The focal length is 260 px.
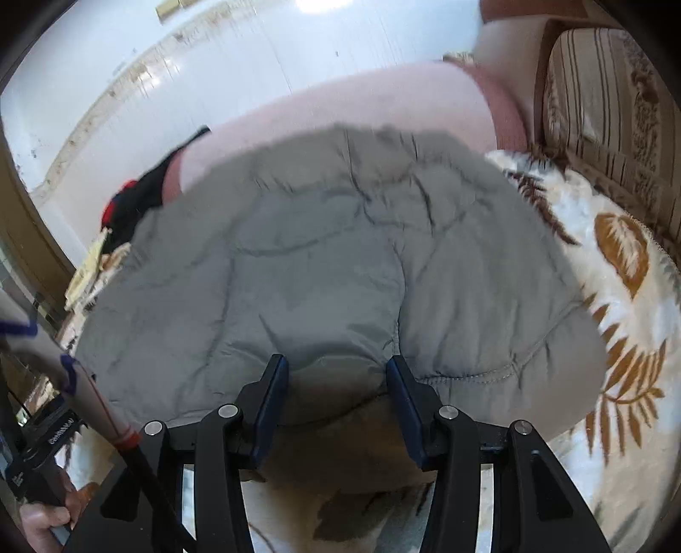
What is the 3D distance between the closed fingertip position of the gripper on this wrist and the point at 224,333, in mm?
75

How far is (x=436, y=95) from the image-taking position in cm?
34.3

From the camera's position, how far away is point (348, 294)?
14.1 centimetres

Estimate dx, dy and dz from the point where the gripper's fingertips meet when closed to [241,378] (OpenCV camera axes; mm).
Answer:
(-53, 10, 3)

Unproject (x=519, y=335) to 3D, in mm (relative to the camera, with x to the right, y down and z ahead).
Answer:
(91, 21, 107)

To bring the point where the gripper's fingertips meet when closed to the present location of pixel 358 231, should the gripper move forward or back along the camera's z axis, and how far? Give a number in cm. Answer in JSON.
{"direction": "forward", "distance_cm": 4.2}

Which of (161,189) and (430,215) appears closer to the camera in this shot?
(430,215)

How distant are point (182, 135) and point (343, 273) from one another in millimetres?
787

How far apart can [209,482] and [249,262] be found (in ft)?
0.509

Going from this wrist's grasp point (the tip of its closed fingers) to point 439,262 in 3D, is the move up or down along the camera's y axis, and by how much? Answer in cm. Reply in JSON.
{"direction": "up", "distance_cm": 5.4}

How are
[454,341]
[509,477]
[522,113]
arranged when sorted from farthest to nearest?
1. [522,113]
2. [454,341]
3. [509,477]

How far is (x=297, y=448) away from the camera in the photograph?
0.385ft

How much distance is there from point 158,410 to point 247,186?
20.8 cm

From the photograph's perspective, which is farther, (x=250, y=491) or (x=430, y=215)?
(x=430, y=215)

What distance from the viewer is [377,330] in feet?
0.420

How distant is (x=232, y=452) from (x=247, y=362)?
3.12 inches

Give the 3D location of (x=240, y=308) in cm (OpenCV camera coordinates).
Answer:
(-6.1, 0.9, 15.9)

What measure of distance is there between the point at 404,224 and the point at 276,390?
0.128 metres

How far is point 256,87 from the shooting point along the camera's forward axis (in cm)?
51.8

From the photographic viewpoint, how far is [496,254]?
130 mm

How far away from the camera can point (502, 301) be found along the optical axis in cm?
11.6

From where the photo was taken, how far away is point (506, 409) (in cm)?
9.5

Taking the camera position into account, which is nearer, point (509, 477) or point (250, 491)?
point (509, 477)

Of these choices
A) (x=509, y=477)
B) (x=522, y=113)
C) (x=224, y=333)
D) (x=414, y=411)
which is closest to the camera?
(x=509, y=477)

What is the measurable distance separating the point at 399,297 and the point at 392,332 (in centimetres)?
2.0

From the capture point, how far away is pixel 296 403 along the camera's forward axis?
0.120 m

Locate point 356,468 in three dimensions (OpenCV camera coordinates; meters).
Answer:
(0.010, 0.087, 0.110)
